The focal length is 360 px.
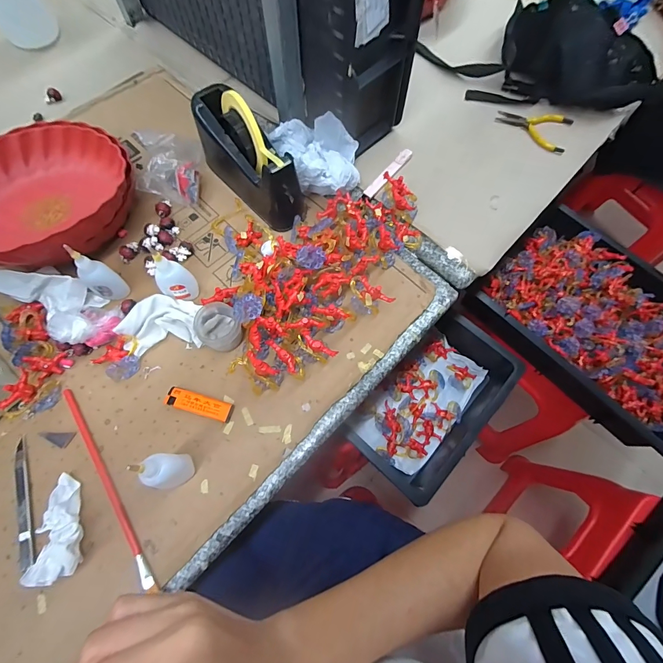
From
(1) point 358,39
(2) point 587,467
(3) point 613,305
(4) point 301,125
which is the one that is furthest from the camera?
(2) point 587,467

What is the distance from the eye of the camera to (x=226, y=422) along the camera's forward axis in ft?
1.425

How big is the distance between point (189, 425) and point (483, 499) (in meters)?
1.030

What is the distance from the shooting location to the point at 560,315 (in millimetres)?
700

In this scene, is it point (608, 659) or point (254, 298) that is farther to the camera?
point (254, 298)

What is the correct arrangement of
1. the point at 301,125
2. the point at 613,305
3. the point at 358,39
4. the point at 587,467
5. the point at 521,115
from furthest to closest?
the point at 587,467
the point at 613,305
the point at 521,115
the point at 301,125
the point at 358,39

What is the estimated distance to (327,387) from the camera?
17.71 inches

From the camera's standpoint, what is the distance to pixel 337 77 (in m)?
0.464

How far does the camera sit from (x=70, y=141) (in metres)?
0.542

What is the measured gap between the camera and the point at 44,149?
1.785ft

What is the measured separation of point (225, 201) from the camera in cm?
58.9

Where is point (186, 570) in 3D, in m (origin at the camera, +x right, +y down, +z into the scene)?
(-0.158, 0.260, 0.388)

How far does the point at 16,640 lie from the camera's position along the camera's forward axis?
367 millimetres

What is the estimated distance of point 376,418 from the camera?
666mm

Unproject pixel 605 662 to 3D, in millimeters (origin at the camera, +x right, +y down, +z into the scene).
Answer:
(107, 129, 140)

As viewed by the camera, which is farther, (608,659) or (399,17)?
(399,17)

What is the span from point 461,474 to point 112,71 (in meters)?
1.368

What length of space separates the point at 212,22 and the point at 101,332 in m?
0.534

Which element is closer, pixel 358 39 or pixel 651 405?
pixel 358 39

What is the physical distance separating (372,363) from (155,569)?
13.12 inches

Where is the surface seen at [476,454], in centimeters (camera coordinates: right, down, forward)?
(46.9, 39.8, 115.3)

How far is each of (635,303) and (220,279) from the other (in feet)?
2.634

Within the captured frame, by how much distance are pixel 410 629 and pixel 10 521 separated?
1.457 feet
